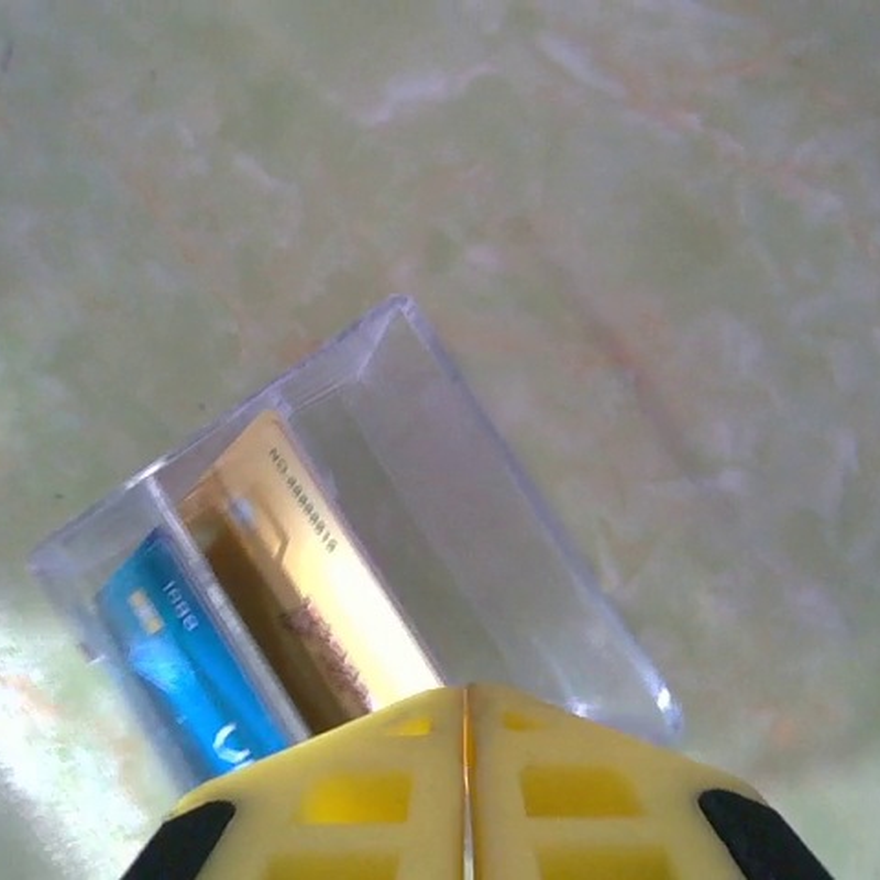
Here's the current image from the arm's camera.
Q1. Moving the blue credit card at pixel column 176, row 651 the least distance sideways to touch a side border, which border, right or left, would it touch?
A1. left

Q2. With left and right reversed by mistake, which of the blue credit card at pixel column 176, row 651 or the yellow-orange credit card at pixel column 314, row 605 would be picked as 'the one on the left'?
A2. the yellow-orange credit card

